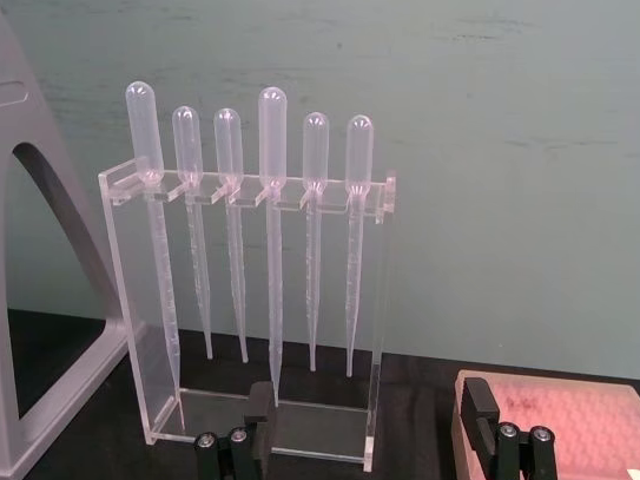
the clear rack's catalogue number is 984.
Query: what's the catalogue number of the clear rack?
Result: the clear rack's catalogue number is 984.
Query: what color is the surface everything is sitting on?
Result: black
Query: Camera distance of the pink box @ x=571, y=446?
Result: around 25.3 cm
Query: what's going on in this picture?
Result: six plastic transfer pipettes hang in a clear rack on a black surface, with part of a grey frame on the left, a pink box on the right and black gripper fingers at the bottom.
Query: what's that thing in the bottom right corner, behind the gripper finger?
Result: it's a pink, see-through-looking box with a bumpy grid pattern on top.
